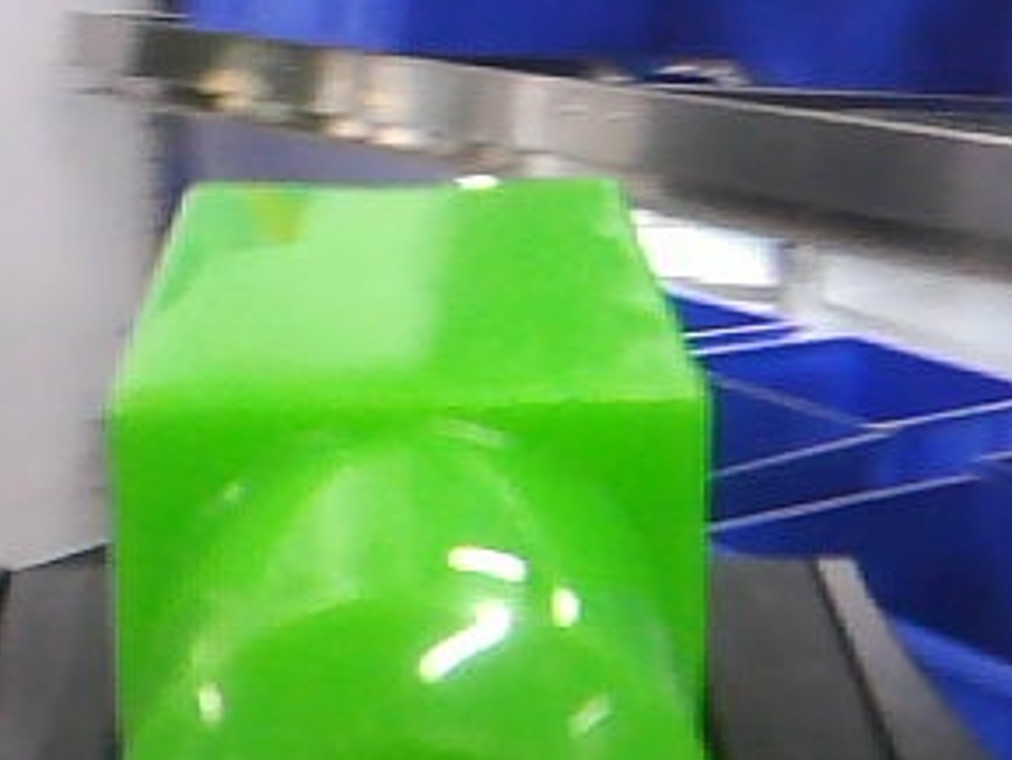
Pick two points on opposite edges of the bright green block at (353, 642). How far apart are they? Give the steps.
Real span ≈ 3.0 cm
Opposite edges: (120, 642), (702, 642)
Span in pixels = 702 − 120 = 582 px
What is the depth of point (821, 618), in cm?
10.4
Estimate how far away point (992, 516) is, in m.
1.794
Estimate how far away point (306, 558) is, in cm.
8.5
